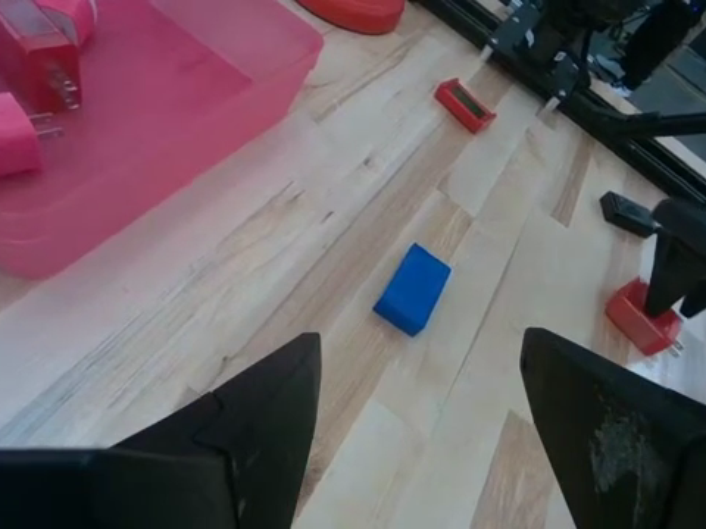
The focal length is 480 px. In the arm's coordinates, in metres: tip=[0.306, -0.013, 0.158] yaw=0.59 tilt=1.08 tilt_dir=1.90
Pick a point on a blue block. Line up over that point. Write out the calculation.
Blue block: at (408, 300)
Spot straight below the gripper: (253, 508)
Offset right in the picture ≈ 0.077 m
Offset up in the picture ≈ 0.131 m
Picture right, in the arm's axes = (cos(yaw), sin(yaw)) = (cos(0.59), sin(0.59)) = (0.831, 0.556)
Picture up, in the arm's axes = (-sin(yaw), cos(yaw)) = (-0.556, 0.831)
Move = offset right × picture right + offset up × picture up = 0.077 × (0.831, 0.556) + 0.131 × (-0.556, 0.831) = (-0.009, 0.152) m
Goal = tip + move = (0.306, -0.013) + (-0.009, 0.152) = (0.297, 0.139) m
Length of the move = √((-0.009)² + 0.152²) = 0.152 m
Already lined up (within 0.02 m)? 0.152 ≥ 0.02, so no
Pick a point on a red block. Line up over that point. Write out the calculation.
Red block: at (650, 332)
Spot straight below the gripper: (253, 508)
Offset right in the picture ≈ 0.318 m
Offset up in the picture ≈ 0.164 m
Picture right, in the arm's axes = (cos(yaw), sin(yaw)) = (cos(0.59), sin(0.59)) = (0.831, 0.556)
Picture up, in the arm's axes = (-sin(yaw), cos(yaw)) = (-0.556, 0.831)
Move = offset right × picture right + offset up × picture up = 0.318 × (0.831, 0.556) + 0.164 × (-0.556, 0.831) = (0.173, 0.313) m
Goal = tip + move = (0.306, -0.013) + (0.173, 0.313) = (0.479, 0.300) m
Length of the move = √(0.173² + 0.313²) = 0.358 m
Already lined up (within 0.02 m)? 0.358 ≥ 0.02, so no
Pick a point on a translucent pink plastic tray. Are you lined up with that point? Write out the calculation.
Translucent pink plastic tray: at (196, 65)
Spot straight below the gripper: (253, 508)
Offset right in the picture ≈ -0.104 m
Offset up in the picture ≈ 0.313 m
Picture right, in the arm's axes = (cos(yaw), sin(yaw)) = (cos(0.59), sin(0.59)) = (0.831, 0.556)
Picture up, in the arm's axes = (-sin(yaw), cos(yaw)) = (-0.556, 0.831)
Move = offset right × picture right + offset up × picture up = -0.104 × (0.831, 0.556) + 0.313 × (-0.556, 0.831) = (-0.260, 0.202) m
Goal = tip + move = (0.306, -0.013) + (-0.260, 0.202) = (0.046, 0.189) m
Length of the move = √((-0.260)² + 0.202²) = 0.329 m
Lined up (within 0.02 m)? 0.329 ≥ 0.02, so no
